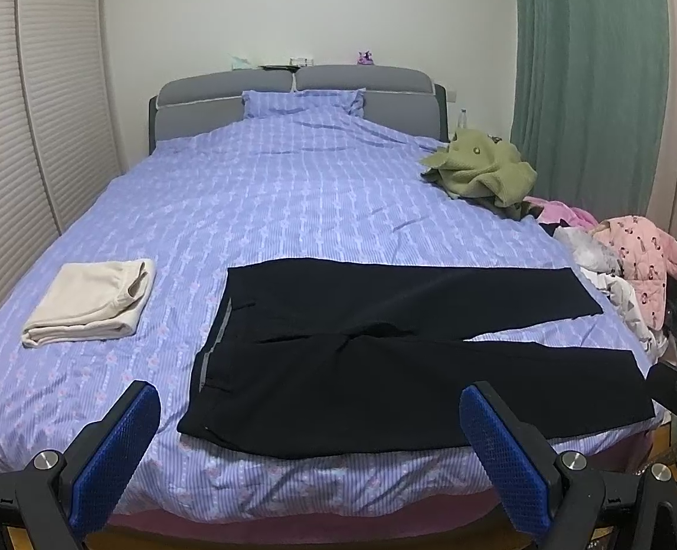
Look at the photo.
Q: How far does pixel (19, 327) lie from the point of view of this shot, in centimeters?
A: Close to 62.7cm.
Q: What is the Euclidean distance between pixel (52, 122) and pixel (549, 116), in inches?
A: 114.7in
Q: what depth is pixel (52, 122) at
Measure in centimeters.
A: Estimated at 143.8cm.
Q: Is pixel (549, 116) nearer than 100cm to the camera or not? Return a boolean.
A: false
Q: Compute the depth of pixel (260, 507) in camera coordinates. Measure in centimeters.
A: Looks like 48.1cm.
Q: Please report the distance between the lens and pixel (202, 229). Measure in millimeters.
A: Pixel (202, 229) sits about 998mm away.
